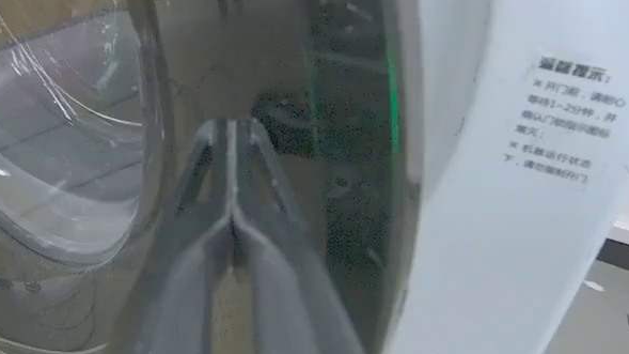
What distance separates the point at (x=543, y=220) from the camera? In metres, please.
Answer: about 0.237m
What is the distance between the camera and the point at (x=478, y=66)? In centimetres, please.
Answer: about 20.9cm
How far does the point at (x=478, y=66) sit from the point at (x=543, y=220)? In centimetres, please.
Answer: about 7.2cm
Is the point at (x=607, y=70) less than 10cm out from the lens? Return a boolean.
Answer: false
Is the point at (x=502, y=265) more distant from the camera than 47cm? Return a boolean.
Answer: false
